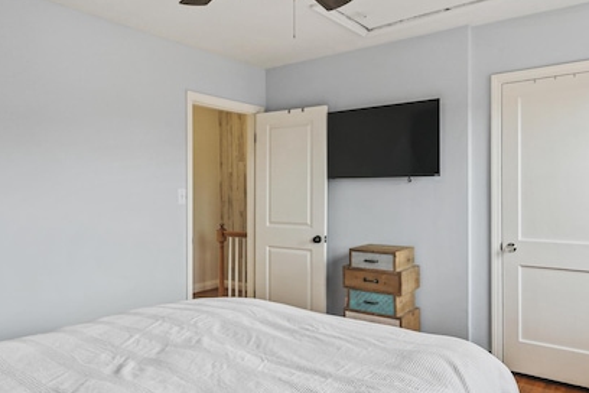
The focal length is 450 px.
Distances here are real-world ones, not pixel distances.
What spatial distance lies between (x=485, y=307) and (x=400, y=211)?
0.93m

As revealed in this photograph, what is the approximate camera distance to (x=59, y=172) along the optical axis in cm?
289

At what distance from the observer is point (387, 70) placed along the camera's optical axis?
361cm

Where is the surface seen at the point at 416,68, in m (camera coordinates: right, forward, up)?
(0.96, 3.45, 1.00)

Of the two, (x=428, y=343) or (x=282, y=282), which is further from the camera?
(x=282, y=282)

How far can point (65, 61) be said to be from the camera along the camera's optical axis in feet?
9.61

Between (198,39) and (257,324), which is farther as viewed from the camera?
(198,39)

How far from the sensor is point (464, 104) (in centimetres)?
323

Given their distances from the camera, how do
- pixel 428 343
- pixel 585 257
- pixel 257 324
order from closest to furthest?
pixel 428 343 → pixel 257 324 → pixel 585 257

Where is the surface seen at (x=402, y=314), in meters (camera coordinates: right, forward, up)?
(0.79, 3.23, -0.86)

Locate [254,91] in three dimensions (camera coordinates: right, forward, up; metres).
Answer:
(-0.37, 4.28, 1.00)

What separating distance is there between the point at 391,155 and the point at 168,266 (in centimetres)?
194

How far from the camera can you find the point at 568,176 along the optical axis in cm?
283

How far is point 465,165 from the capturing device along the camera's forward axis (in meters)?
3.22

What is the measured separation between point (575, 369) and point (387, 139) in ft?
6.64

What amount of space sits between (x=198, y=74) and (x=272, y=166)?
3.33 ft

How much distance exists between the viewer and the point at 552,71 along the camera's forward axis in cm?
287

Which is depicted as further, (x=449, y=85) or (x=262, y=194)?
(x=262, y=194)

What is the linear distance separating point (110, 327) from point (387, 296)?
1.94 m

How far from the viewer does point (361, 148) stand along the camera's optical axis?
364 centimetres

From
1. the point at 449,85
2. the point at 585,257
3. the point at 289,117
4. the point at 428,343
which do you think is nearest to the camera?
the point at 428,343

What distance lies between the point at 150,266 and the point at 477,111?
2.66m

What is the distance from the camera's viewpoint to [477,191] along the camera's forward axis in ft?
10.5
